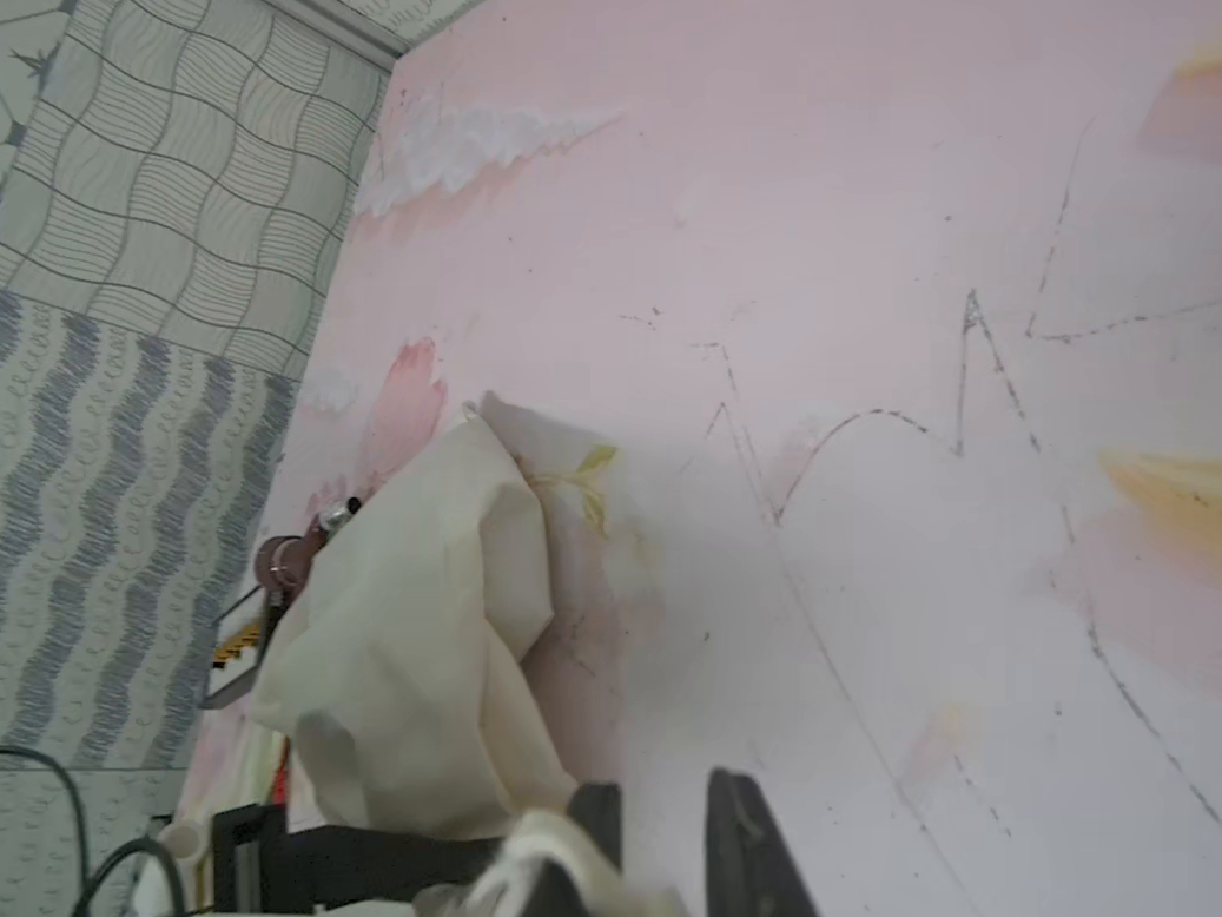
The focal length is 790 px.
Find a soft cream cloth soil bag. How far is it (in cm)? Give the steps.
Location: (395, 697)
Opposite edges: (274, 646), (549, 615)
Span in the image = sqrt((549 - 274)**2 + (646 - 615)**2) = 277 px
Physical span ~ 11.6 cm
Depth = focal length * physical span / span in the image = 790 * 11.6 / 277 = 33.1 cm
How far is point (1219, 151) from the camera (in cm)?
21.5
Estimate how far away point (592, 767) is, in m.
0.328
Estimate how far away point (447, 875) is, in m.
0.268
